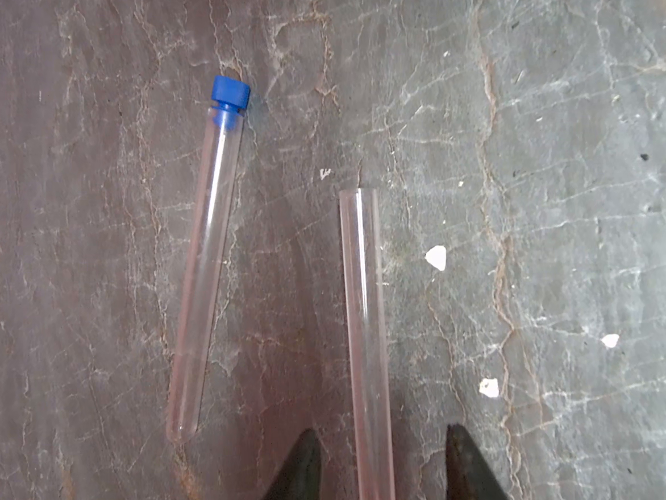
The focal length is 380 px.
end effector advance needed to reach the unstoppered test tube at pixel (367, 333) (cm): 6
